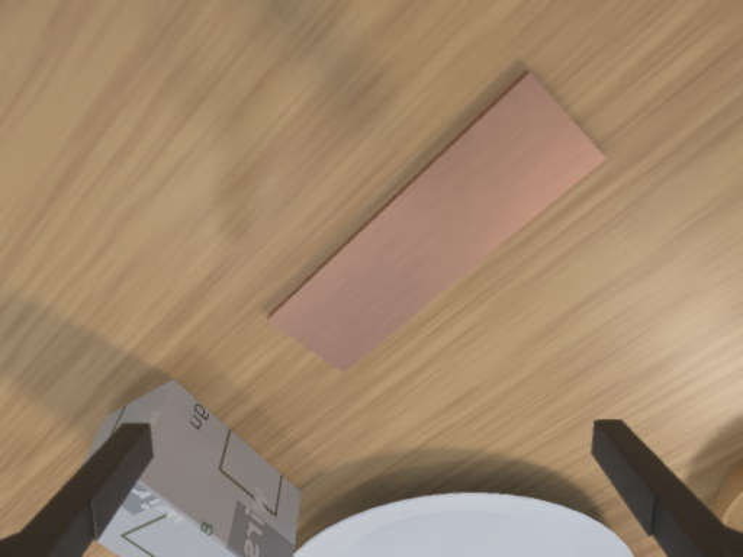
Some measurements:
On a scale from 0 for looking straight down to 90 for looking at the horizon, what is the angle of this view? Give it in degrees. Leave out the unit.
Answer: 33
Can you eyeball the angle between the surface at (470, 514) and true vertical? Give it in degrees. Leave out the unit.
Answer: 84
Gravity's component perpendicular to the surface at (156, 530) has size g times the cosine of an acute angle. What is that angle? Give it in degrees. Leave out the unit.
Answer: 0
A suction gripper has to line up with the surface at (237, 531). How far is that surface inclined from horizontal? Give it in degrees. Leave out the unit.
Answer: 90
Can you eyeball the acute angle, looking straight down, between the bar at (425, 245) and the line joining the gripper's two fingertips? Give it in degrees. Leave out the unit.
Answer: 46
